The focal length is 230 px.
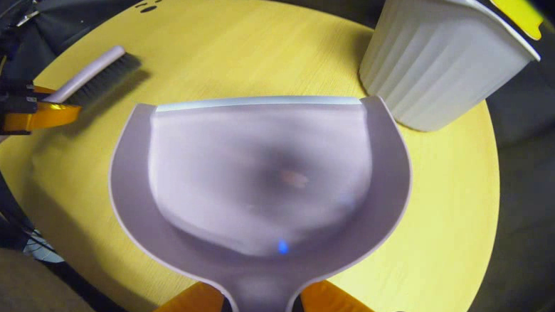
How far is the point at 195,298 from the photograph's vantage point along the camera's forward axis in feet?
0.29

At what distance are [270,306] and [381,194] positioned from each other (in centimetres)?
11.2

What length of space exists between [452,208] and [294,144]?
232mm

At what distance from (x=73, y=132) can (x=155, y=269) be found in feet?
0.85

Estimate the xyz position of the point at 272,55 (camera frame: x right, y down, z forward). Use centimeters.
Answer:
(-0.6, -17.1, 31.0)

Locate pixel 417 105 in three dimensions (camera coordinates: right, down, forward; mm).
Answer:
(168, -71, 230)

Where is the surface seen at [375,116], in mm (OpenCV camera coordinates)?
(81, -37, 173)

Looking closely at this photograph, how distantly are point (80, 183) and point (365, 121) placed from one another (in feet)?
1.08

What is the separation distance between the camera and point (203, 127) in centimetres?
17.6

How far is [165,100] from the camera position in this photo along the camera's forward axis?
0.26 meters

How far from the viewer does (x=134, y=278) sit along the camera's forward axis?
0.545ft

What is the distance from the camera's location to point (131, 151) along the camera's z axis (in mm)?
151

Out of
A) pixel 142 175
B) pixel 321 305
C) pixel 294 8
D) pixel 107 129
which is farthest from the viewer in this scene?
pixel 294 8

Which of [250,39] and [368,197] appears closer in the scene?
[368,197]

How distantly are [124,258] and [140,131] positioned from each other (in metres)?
0.15

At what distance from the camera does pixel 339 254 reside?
127 mm

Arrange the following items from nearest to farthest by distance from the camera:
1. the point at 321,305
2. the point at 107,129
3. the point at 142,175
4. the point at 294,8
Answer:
the point at 321,305 → the point at 142,175 → the point at 107,129 → the point at 294,8

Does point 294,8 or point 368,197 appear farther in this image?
point 294,8

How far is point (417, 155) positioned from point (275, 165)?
0.650 feet

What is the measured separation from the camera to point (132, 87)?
0.27 meters

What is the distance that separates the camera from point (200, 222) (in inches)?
6.04

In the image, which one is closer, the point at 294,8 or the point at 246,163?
the point at 246,163

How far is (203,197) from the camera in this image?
0.527 feet
